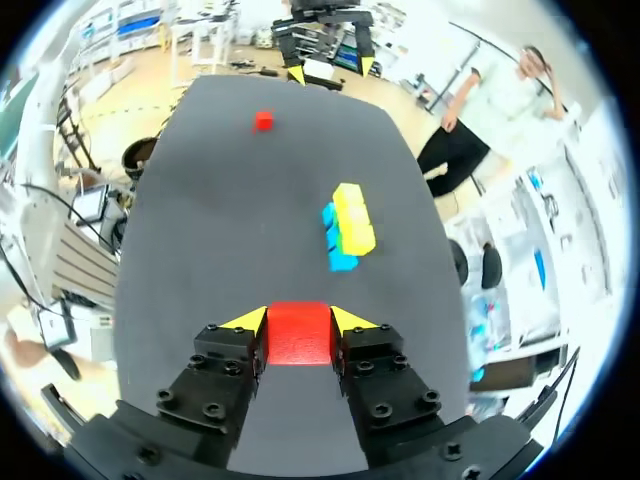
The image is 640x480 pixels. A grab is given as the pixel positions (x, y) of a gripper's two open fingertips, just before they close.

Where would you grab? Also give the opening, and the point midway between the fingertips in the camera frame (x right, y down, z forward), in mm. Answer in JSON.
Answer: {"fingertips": [[251, 123], [273, 123]], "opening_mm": 51, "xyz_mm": [-94, -238, 410]}

